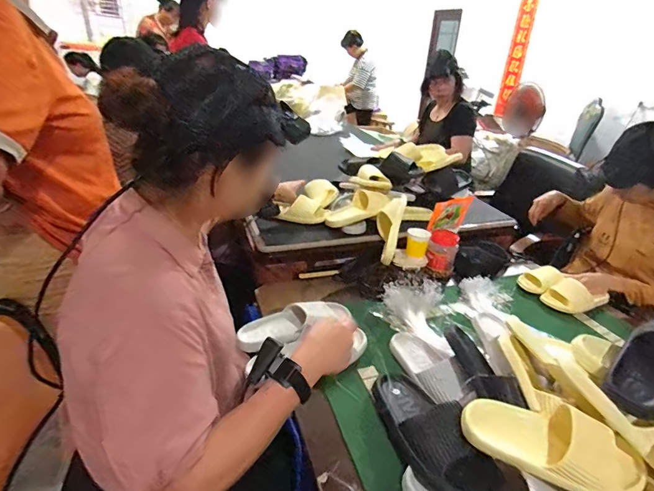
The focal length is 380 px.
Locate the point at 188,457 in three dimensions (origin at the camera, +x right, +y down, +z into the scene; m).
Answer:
(-0.164, 0.255, 0.474)

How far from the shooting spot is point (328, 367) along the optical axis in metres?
0.574

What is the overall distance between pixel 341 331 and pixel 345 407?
0.704 feet

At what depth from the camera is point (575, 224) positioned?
1.315 m

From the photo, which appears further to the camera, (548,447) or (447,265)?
(447,265)

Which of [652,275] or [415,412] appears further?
[652,275]

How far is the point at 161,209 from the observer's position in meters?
0.573

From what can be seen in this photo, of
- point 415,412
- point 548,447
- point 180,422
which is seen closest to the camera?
point 180,422

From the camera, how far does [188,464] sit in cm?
47.4

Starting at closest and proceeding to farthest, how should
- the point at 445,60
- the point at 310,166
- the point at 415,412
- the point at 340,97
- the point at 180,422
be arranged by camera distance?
1. the point at 180,422
2. the point at 415,412
3. the point at 445,60
4. the point at 310,166
5. the point at 340,97

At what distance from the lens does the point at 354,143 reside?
6.399 feet

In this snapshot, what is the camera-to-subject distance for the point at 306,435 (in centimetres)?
64.6

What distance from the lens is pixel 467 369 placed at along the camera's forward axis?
700 millimetres

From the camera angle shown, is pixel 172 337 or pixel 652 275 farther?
pixel 652 275

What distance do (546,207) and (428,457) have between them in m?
0.983

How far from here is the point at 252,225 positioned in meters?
1.115

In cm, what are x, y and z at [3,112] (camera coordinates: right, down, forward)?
(-48.2, -20.0, 62.1)

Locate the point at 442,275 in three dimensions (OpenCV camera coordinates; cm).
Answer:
(34.7, 8.9, 109.2)

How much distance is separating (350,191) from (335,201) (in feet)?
0.215

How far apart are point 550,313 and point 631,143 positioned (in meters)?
0.505

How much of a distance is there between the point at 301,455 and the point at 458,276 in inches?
27.39

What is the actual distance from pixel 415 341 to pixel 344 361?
0.990 ft

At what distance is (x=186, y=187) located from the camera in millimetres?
570
